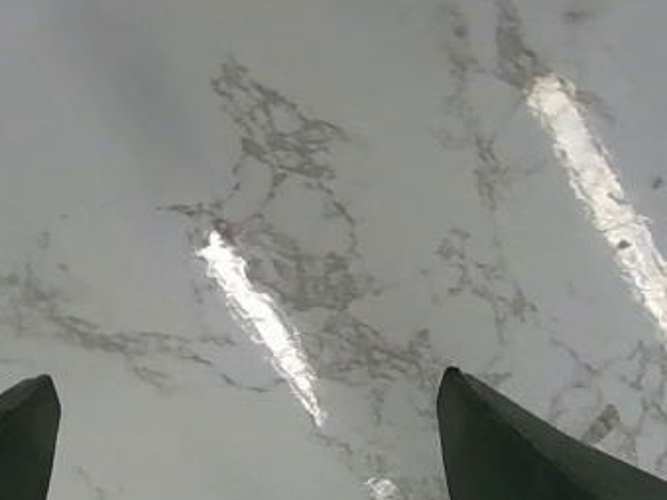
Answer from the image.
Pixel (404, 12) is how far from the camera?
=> 0.253 m
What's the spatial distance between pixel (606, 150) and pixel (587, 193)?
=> 0.015 m
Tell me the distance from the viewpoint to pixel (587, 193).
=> 0.270 m
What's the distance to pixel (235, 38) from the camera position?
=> 0.252 m
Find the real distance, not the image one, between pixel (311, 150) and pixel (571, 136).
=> 0.086 m
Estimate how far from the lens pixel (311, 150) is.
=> 0.262 m
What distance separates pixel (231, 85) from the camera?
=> 0.255 m
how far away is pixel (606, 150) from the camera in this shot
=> 0.267 m
